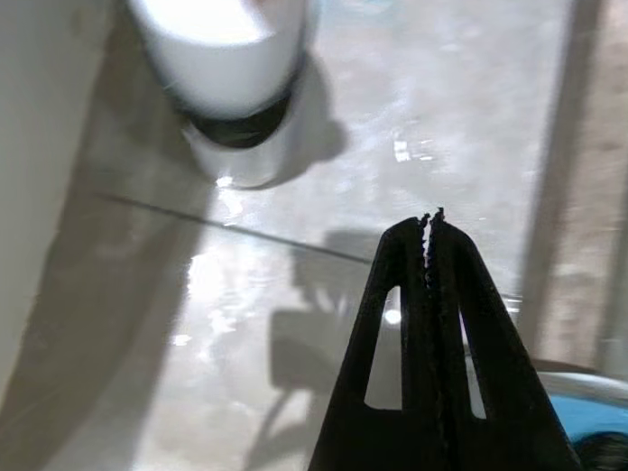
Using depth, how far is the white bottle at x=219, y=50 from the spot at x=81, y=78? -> 0.238 metres
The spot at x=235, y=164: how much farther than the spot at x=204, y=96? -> 0.102 metres
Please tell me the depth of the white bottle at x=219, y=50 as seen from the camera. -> 0.168 metres
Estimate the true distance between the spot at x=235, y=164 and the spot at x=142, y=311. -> 0.130 metres
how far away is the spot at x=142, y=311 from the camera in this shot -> 0.376 metres
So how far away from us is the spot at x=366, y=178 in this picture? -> 0.395 metres
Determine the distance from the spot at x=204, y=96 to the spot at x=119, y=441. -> 0.258 metres
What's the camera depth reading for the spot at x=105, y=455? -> 0.369 metres
